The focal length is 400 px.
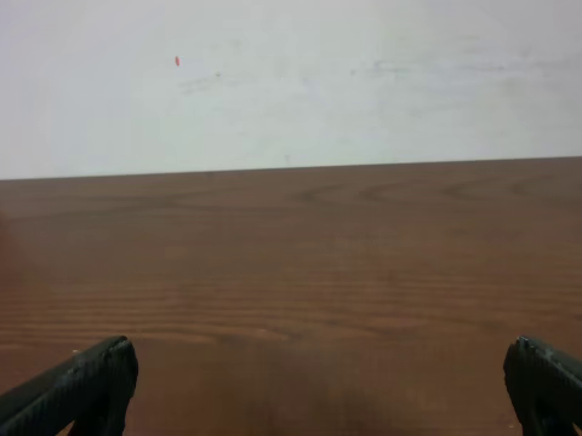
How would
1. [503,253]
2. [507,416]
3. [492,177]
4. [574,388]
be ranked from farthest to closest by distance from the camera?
[492,177]
[503,253]
[507,416]
[574,388]

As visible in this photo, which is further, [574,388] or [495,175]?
[495,175]

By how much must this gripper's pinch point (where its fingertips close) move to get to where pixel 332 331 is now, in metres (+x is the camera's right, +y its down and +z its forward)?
(0.028, 0.060, 0.229)

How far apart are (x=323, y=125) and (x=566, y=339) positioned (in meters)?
0.418

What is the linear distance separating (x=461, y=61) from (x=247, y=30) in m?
0.300

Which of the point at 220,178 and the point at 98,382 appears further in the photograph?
the point at 220,178

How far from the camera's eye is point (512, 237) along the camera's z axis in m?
0.414

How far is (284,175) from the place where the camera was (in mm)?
605

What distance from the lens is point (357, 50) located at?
53.8cm

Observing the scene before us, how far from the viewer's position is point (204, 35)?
54.1 cm

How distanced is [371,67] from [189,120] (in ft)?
0.908

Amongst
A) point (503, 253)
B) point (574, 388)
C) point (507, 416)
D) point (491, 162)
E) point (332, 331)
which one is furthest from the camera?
point (491, 162)

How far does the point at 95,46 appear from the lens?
55.6cm

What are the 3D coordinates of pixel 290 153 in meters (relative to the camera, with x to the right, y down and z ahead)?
(0.001, -0.101, 0.617)

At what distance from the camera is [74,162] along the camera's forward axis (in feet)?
2.108

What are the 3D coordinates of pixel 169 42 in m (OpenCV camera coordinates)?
(-0.164, -0.238, 0.548)

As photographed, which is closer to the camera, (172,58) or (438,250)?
(438,250)

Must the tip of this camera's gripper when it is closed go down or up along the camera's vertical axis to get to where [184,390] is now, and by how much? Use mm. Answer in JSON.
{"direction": "down", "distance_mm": 90}

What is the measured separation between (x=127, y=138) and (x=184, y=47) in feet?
0.546

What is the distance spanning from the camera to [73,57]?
0.565 metres

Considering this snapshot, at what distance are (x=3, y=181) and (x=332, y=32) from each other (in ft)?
1.857

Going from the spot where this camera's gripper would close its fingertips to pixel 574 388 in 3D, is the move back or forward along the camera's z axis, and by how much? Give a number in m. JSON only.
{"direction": "back", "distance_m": 0.028}

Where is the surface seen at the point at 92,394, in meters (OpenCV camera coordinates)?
(-0.039, 0.035, 0.081)

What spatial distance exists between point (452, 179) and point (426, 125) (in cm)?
9.8

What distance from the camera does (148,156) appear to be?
2.071 feet

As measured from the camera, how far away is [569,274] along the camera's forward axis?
0.355 meters

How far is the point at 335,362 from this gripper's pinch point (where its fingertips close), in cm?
21.6
